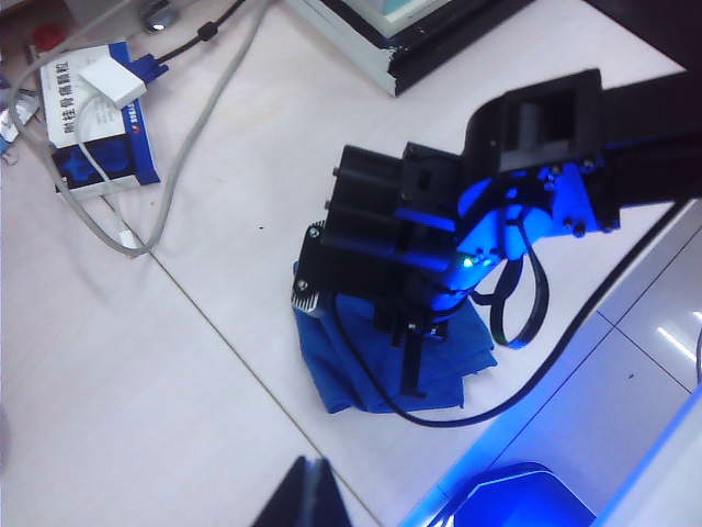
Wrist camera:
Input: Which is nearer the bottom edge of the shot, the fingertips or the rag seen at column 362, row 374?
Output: the fingertips
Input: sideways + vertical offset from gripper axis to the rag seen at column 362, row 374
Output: 0.3 in to the right, then 8.4 in down
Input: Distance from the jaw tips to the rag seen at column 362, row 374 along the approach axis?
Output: 10.5 in
